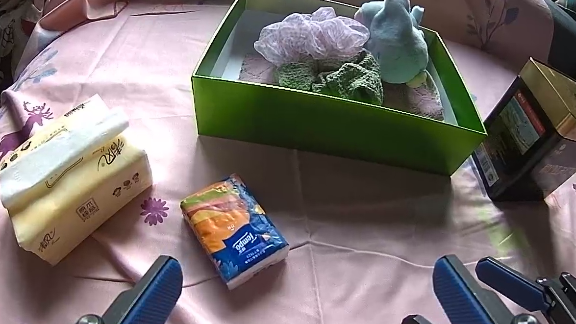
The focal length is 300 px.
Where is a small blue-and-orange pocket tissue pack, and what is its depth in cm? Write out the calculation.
Position in the image: (234, 230)
Opposite edges: (202, 248), (264, 210)
Size in pixels = √((264 − 202)² + (248 − 210)²) = 73 px
Actual size ≈ 5.2 cm
Depth = focal length × actual size ÷ size in pixels = 300 × 5.2 ÷ 73 = 21.4 cm
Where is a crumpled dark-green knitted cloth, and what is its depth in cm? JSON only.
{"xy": [344, 78], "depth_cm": 25.0}
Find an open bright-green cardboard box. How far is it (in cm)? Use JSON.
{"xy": [330, 127], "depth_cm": 25.8}
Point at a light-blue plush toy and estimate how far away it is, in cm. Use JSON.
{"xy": [401, 38], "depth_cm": 28.1}
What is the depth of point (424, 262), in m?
0.24
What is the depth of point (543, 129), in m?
0.23
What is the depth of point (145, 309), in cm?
7.8
